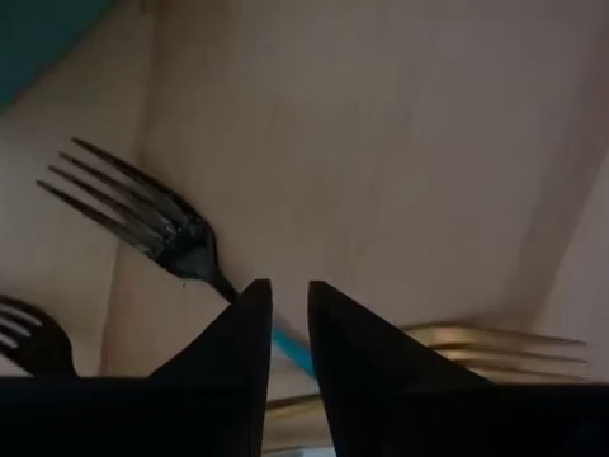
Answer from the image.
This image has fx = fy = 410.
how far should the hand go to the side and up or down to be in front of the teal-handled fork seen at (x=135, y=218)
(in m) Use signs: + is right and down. (-0.050, -0.014)
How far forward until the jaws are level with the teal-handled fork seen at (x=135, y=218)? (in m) 0.029
